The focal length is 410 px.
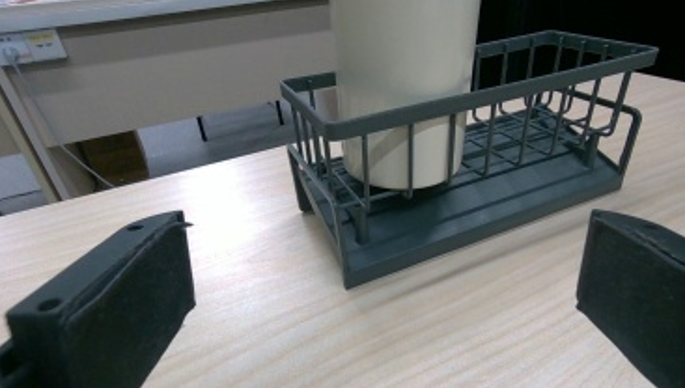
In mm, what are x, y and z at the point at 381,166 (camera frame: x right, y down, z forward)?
(22, -15, 230)

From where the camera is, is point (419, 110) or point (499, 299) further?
point (499, 299)

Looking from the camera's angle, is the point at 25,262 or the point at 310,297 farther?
the point at 25,262

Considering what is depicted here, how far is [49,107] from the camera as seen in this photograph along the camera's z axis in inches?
50.74

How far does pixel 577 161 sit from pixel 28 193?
219.6 centimetres

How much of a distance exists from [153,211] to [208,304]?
134 mm

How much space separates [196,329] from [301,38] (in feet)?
4.67

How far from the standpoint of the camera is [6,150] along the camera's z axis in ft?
4.28

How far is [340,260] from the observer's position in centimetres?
24.1

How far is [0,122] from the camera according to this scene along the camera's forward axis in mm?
1260

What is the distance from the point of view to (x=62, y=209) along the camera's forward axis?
351 mm

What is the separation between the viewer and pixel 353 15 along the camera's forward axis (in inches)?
7.83

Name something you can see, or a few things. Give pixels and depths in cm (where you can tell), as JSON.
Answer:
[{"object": "dark grey wire basket", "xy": [517, 170]}, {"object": "pale wood-grain counter", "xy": [441, 342], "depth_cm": 20.2}, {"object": "cream cylindrical tumbler", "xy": [405, 73], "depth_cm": 20.3}]

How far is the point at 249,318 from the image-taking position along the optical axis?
0.744 feet

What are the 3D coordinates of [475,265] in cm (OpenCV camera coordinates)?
(8.2, 4.4, 24.8)

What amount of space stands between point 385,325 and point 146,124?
56.67 inches

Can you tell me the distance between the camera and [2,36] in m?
1.16

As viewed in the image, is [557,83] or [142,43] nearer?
[557,83]
